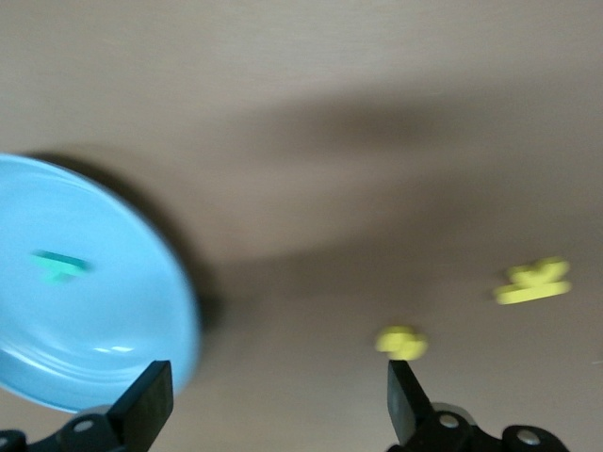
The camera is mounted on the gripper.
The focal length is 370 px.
- State the lateral offset of the blue plate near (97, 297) with respect to the gripper tips. Give it in m.
- 0.134 m to the left
- What distance is the blue plate from the camera at in m?
- 0.253 m
- Teleop check: in the wrist view, should I jog up or down to line up with the blue plate, and how far in m?
- 0.008 m up
